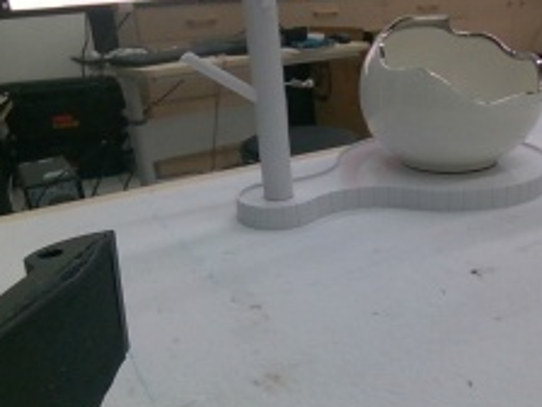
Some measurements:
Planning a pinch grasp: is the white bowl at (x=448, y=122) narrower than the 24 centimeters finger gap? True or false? true
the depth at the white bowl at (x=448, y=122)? about 34.7 centimeters
